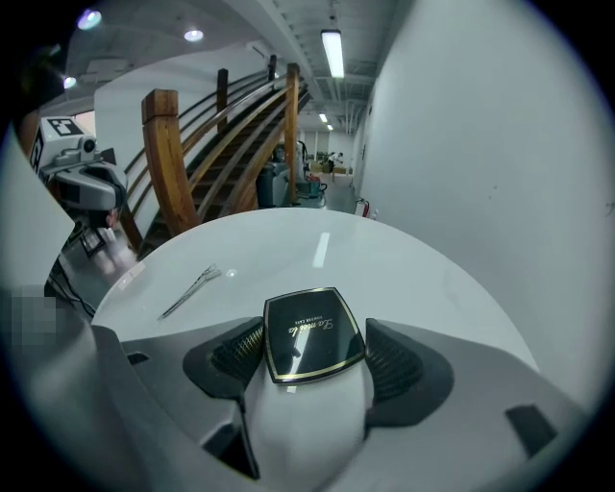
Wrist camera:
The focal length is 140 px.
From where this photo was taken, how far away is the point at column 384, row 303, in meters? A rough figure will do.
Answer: 0.14 m.
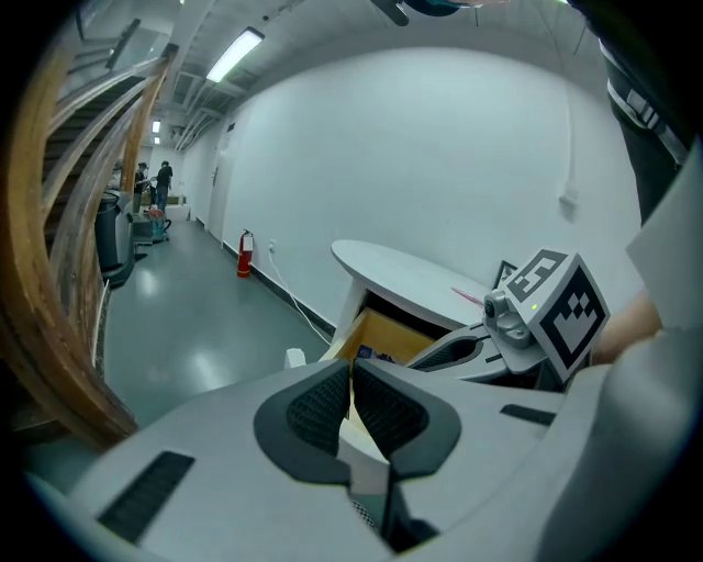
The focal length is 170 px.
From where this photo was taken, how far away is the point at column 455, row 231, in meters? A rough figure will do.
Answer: 0.71 m.
